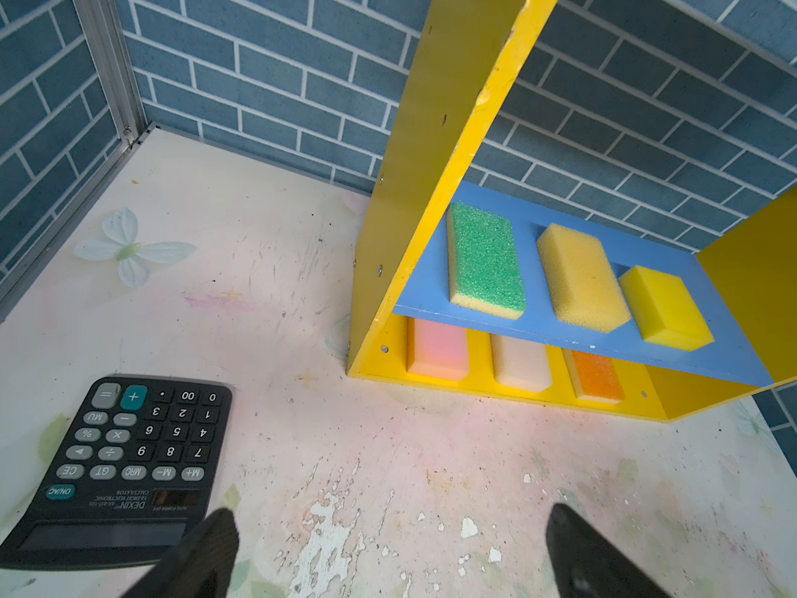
(1) If the picture were reflected across its vertical centre line, is the calculator then to the right or left of the bright yellow sponge?
Solution: right
(2) If the wrist camera rolled 180 degrees about its lens axis, on which side of the calculator would the bright yellow sponge appear, left or right?
Solution: left
